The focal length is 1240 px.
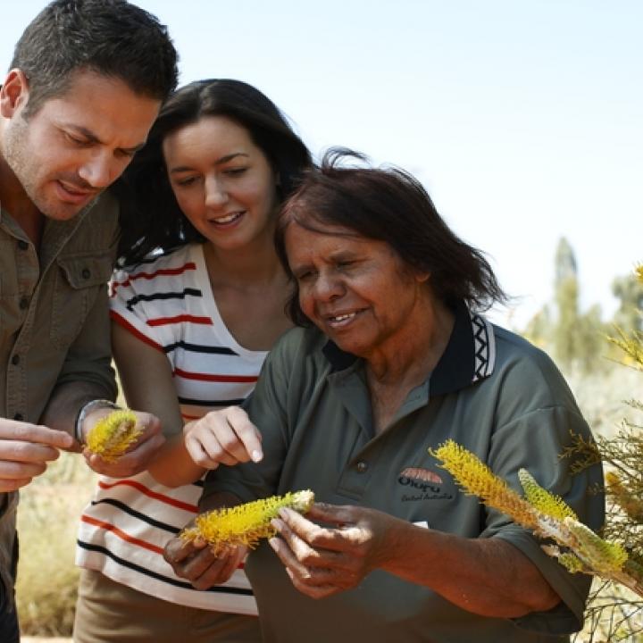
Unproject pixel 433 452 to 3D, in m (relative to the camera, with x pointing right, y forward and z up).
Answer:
(0.28, 3.11, -0.33)

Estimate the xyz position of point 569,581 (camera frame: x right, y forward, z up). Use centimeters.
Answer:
(59, 294, -62)

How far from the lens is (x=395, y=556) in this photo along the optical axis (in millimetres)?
2727

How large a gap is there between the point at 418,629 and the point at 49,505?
6528 mm

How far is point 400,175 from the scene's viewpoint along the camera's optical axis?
3.40 metres

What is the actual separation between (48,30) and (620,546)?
6.60 ft

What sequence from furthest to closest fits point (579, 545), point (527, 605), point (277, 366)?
point (277, 366) → point (527, 605) → point (579, 545)

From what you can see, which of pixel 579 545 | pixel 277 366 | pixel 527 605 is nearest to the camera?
pixel 579 545

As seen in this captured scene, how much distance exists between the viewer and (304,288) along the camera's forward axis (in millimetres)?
3346

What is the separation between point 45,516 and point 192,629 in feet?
17.3

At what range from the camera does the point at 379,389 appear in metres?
3.36

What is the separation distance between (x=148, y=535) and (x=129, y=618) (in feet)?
0.95

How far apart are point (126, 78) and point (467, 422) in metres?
1.27

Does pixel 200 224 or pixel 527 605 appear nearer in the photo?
pixel 527 605

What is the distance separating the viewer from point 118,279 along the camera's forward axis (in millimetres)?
3988

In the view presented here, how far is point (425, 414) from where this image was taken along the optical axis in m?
3.19

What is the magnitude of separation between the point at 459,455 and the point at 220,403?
148 centimetres

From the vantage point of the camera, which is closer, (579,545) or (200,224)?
(579,545)

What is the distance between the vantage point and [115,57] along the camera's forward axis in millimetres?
3277

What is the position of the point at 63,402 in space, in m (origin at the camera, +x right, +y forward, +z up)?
(-0.76, 3.66, -0.24)

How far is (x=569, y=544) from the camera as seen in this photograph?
2363mm

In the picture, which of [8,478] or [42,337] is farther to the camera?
[42,337]

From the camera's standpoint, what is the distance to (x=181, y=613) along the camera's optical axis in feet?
12.7
